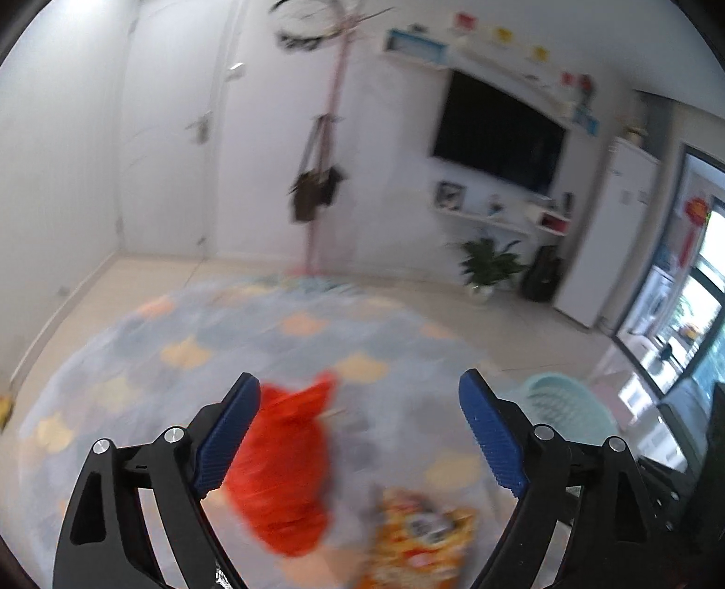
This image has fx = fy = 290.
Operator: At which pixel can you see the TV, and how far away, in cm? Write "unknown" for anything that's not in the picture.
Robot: (495, 131), 148 cm
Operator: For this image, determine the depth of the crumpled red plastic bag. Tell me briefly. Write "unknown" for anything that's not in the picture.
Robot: Roughly 17 cm from the viewpoint.
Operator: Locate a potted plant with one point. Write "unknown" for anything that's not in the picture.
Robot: (487, 265)
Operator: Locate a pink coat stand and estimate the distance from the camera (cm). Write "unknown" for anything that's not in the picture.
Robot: (339, 72), 110 cm
